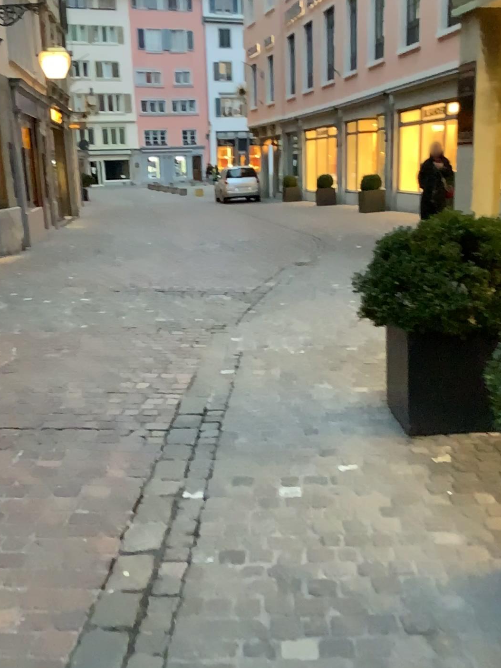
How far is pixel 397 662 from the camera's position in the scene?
195 cm

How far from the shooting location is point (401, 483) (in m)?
3.04

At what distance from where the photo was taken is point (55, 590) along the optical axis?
233 centimetres

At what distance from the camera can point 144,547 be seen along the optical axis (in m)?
2.61

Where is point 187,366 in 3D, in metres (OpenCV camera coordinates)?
(-0.41, 0.21, 4.91)

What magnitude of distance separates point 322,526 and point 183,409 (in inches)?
60.1

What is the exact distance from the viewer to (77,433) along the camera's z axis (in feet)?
12.2

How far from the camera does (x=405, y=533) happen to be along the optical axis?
8.61ft

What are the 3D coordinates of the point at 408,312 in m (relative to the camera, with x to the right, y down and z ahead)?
(0.70, -0.09, 3.36)

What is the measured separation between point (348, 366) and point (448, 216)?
141 centimetres

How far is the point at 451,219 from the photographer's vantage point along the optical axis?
11.9ft

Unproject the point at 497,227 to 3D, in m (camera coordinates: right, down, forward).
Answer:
(1.15, -0.50, 3.55)

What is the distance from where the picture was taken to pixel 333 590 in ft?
7.52

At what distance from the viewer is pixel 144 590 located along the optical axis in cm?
234

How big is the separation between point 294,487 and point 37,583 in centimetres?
111
